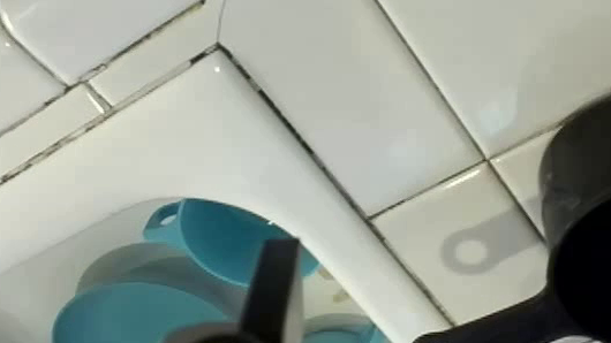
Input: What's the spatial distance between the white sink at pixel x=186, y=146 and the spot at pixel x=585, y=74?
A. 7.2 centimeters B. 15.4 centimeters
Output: B. 15.4 centimeters
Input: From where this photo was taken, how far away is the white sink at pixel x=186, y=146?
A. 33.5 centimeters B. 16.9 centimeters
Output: A. 33.5 centimeters
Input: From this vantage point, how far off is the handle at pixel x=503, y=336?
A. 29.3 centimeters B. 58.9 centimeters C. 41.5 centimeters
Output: A. 29.3 centimeters
